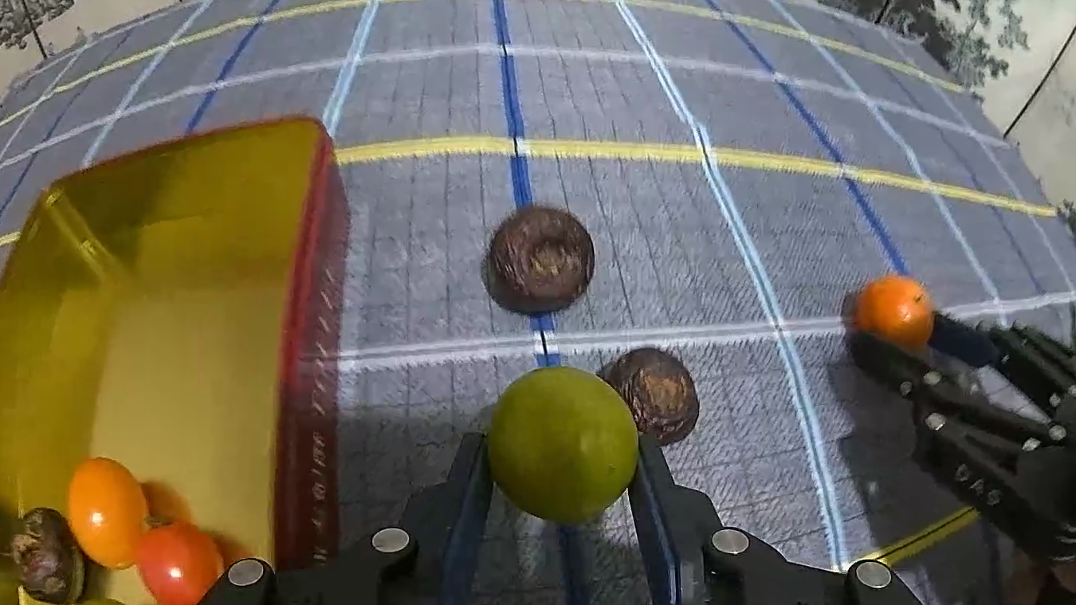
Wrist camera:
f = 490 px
Find the real distance, not the image one, between the orange fruit at (894, 307) and the green fruit at (562, 433). I need it in centimeters. -> Somewhere around 17.3 centimetres.
From this vantage point, how far off is the orange fruit at (894, 307)? I need it in centimeters. -> Estimated at 18.1 centimetres.
is the green fruit at (562, 433) over 2 centimetres wide
Write 1 for yes and 0 for no. -> 1
